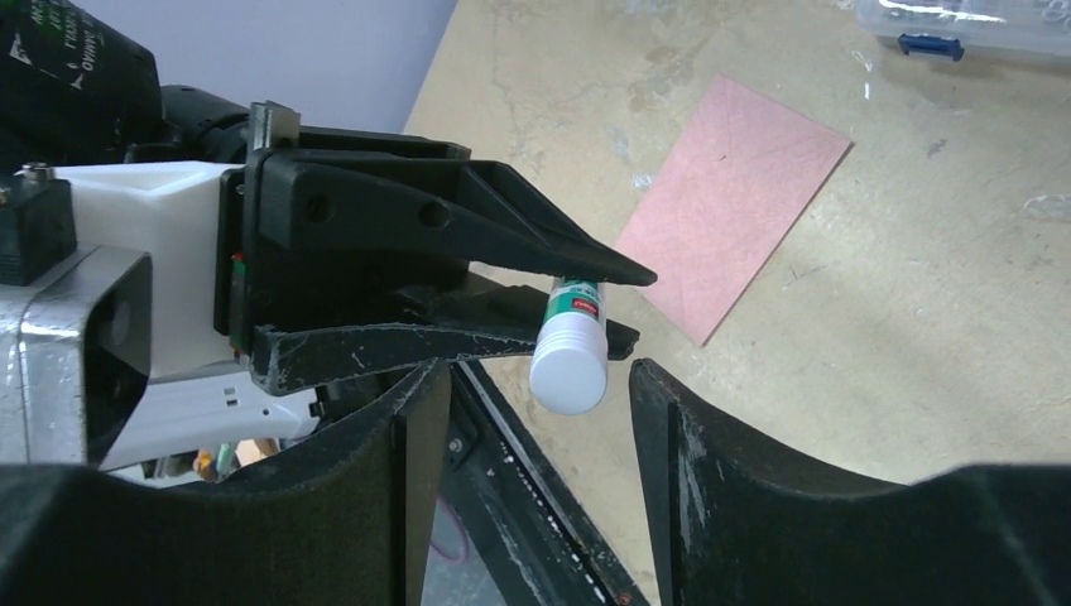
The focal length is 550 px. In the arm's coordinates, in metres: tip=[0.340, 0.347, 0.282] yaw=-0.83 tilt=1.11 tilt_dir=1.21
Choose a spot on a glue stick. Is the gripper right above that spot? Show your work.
Glue stick: pixel (567, 375)
Spot straight below the gripper: (826, 386)
Offset right in the image ≈ 0.013 m, ignoring height (the point only appears left of the landing spot because of the viewpoint)
Offset up in the image ≈ 0.008 m
Image right, in the arm's axes = (cos(yaw), sin(yaw)) = (cos(-0.83), sin(-0.83)) = (0.675, -0.738)
Image up, in the arm's axes = (-sin(yaw), cos(yaw)) = (0.738, 0.675)
Move = offset right × image right + offset up × image up = 0.013 × (0.675, -0.738) + 0.008 × (0.738, 0.675) = (0.015, -0.004) m
Target = tip + move = (0.340, 0.347) + (0.015, -0.004) = (0.355, 0.343) m
Distance to move = √(0.015² + (-0.004)²) = 0.016 m
Lined up (within 0.02 m)? 0.016 < 0.02, so yes
